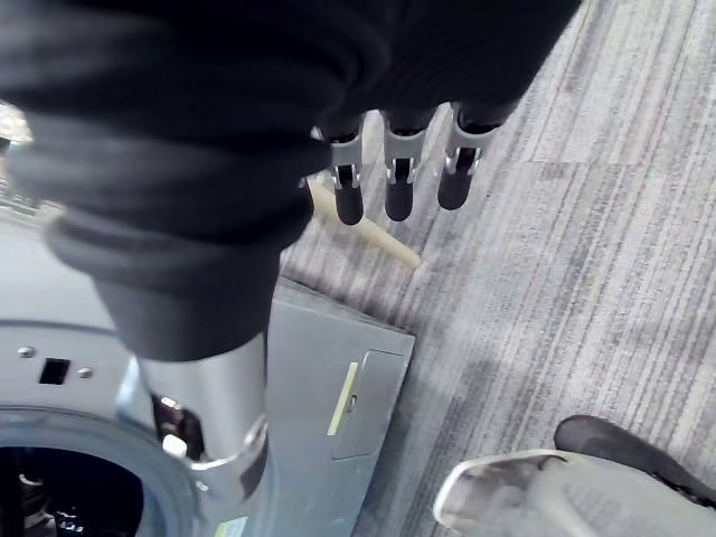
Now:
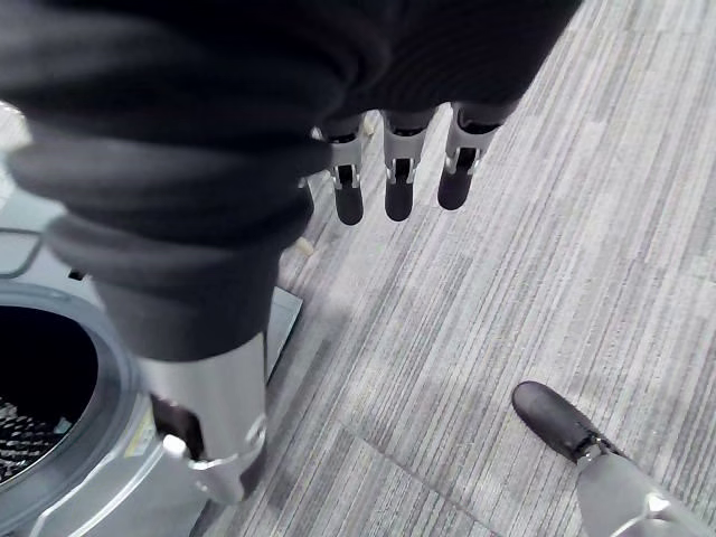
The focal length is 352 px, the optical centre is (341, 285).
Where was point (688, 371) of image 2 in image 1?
out of view
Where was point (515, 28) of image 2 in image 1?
on the gripper
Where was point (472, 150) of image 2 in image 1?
on the gripper
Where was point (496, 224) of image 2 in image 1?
out of view
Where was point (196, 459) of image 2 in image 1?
on the gripper
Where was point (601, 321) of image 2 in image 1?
out of view
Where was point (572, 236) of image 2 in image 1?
out of view
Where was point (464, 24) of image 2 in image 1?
on the gripper
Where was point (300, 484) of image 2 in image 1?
out of view
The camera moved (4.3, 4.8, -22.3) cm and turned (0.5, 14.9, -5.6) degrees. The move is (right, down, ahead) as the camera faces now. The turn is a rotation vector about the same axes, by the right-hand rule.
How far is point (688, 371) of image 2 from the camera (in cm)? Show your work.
Match in image 1: out of view, so can't triangulate
Estimated depth ≈ 47.6 cm
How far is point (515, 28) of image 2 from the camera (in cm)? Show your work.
Match in image 1: it moves with the camera, so can't triangulate
Estimated depth ≈ 6.6 cm
